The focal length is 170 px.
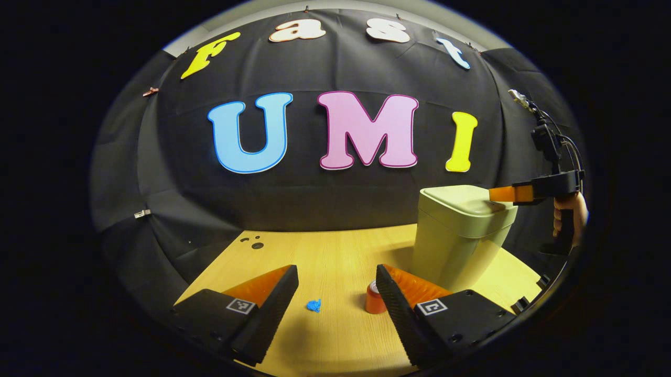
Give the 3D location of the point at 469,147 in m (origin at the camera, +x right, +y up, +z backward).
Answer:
(0.601, 0.233, -0.549)

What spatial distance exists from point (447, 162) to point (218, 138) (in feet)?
2.953

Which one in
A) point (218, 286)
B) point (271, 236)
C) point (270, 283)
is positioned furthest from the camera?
point (271, 236)

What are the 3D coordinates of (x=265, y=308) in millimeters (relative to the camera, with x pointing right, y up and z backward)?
(-42, -78, -71)

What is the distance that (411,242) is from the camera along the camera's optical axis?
587 mm

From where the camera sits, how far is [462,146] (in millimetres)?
548

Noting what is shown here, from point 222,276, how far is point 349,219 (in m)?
0.549

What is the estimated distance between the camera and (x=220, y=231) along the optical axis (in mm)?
638

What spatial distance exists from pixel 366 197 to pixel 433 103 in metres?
0.523

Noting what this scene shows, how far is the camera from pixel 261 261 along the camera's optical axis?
50.4cm

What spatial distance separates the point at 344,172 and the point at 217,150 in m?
0.484

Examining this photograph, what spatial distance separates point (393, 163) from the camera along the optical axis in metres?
0.571

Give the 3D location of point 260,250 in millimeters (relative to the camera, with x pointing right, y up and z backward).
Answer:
(-291, -248, -571)

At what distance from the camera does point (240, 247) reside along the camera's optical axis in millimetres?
576

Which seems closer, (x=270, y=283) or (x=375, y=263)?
(x=270, y=283)

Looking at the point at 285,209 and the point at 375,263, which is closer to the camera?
the point at 375,263

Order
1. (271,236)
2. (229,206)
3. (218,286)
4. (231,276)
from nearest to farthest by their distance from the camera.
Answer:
(218,286) → (231,276) → (229,206) → (271,236)

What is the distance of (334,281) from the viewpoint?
422mm

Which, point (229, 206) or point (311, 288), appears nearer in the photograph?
point (311, 288)

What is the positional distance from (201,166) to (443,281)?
878 mm

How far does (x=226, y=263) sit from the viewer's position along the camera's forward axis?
46.5 centimetres

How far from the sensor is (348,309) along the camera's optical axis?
0.313 m

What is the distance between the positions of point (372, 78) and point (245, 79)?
18.54 inches
